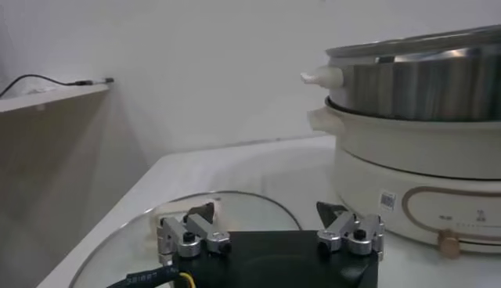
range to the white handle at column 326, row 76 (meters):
0.310
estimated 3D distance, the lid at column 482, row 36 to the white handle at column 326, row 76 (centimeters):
14.4
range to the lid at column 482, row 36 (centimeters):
19.5
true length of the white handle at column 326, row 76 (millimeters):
51
